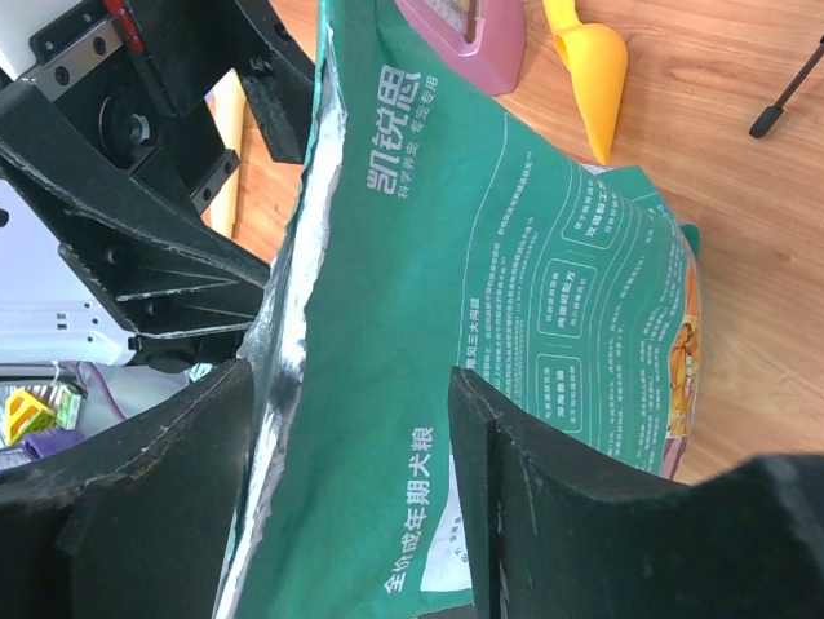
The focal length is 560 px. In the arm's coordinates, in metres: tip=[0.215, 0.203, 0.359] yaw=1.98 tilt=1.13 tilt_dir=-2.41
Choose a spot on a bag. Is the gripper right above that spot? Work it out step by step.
Bag: at (506, 270)
Where the gripper would land: (408, 376)
Gap right in the picture ≈ 0.020 m
Gap up in the picture ≈ 0.037 m
Picture right, in the arm's axes = (cos(yaw), sin(yaw)) = (cos(1.98), sin(1.98)) = (-0.398, 0.917)
Picture up, in the arm's axes = (-sin(yaw), cos(yaw)) = (-0.917, -0.398)
Move = gap right × picture right + gap up × picture up = 0.020 × (-0.398, 0.917) + 0.037 × (-0.917, -0.398) = (-0.042, 0.004) m
Target = tip + move = (0.215, 0.203) + (-0.042, 0.004) = (0.173, 0.207) m
Distance to move = √((-0.042)² + 0.004²) = 0.042 m
Lined up (within 0.02 m)? 0.042 ≥ 0.02, so no
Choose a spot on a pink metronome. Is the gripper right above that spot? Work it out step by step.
Pink metronome: at (473, 29)
Where the gripper would land: (408, 376)
Gap right in the picture ≈ -0.081 m, after correcting for the viewing angle (in raw pixels, the point is right of the landing spot)
Gap up in the picture ≈ 0.300 m
Picture right, in the arm's axes = (cos(yaw), sin(yaw)) = (cos(1.98), sin(1.98)) = (-0.398, 0.917)
Picture up, in the arm's axes = (-sin(yaw), cos(yaw)) = (-0.917, -0.398)
Move = gap right × picture right + gap up × picture up = -0.081 × (-0.398, 0.917) + 0.300 × (-0.917, -0.398) = (-0.243, -0.194) m
Target = tip + move = (0.215, 0.203) + (-0.243, -0.194) = (-0.028, 0.009) m
Distance to move = √((-0.243)² + (-0.194)²) = 0.311 m
Lined up (within 0.02 m)? 0.311 ≥ 0.02, so no
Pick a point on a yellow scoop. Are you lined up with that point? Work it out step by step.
Yellow scoop: at (590, 45)
Where the gripper would land: (408, 376)
Gap right in the picture ≈ 0.011 m
Gap up in the picture ≈ 0.250 m
Picture right, in the arm's axes = (cos(yaw), sin(yaw)) = (cos(1.98), sin(1.98)) = (-0.398, 0.917)
Picture up, in the arm's axes = (-sin(yaw), cos(yaw)) = (-0.917, -0.398)
Move = gap right × picture right + gap up × picture up = 0.011 × (-0.398, 0.917) + 0.250 × (-0.917, -0.398) = (-0.234, -0.089) m
Target = tip + move = (0.215, 0.203) + (-0.234, -0.089) = (-0.019, 0.114) m
Distance to move = √((-0.234)² + (-0.089)²) = 0.250 m
Lined up (within 0.02 m)? 0.250 ≥ 0.02, so no
